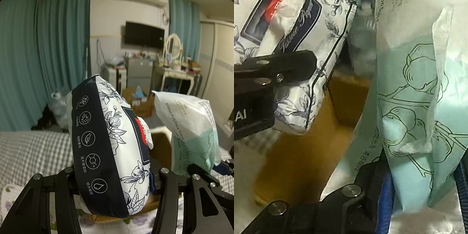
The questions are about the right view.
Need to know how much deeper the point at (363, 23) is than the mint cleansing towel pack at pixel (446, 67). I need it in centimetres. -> approx. 139.8 centimeters
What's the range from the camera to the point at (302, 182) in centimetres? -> approx. 31.7 centimeters
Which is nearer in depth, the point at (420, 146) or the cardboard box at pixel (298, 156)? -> the point at (420, 146)
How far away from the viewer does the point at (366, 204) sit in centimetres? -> approx. 8.3 centimeters
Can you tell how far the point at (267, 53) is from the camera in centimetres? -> approx. 12.9 centimeters
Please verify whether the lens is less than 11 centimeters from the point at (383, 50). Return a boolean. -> true
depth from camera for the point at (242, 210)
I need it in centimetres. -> approx. 33.8 centimeters
